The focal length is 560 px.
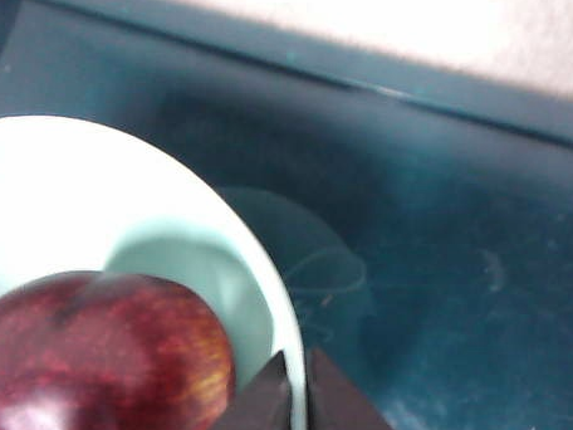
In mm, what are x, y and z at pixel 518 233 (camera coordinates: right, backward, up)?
(62, -152, -5)

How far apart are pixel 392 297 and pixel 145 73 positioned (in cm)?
10.4

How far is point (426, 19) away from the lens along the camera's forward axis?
0.166 metres

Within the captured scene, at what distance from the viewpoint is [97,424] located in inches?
4.32

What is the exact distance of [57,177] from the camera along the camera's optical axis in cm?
14.3

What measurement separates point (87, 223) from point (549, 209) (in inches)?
4.92

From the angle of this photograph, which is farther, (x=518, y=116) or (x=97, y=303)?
(x=518, y=116)

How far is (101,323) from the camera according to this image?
11.8cm

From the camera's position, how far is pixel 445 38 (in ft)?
0.537

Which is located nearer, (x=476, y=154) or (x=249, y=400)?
(x=249, y=400)

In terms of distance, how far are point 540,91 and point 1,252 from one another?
154 mm

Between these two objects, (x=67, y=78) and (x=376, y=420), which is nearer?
(x=376, y=420)

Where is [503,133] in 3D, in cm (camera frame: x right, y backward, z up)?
(5.9, -15.5, 2.2)

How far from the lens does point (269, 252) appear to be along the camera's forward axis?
168mm

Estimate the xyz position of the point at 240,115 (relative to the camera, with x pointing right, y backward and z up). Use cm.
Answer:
(-1.4, -17.4, 3.1)

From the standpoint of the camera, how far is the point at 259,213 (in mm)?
170

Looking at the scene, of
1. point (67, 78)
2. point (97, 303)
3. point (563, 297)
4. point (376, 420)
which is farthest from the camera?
point (67, 78)

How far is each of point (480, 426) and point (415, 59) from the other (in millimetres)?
104

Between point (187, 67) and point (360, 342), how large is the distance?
99 mm

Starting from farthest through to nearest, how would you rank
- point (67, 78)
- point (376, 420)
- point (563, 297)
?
point (67, 78) → point (563, 297) → point (376, 420)

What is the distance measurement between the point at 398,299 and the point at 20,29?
0.153 meters

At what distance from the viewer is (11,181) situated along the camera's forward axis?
5.58 inches

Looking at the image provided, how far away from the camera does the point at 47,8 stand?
7.63 inches
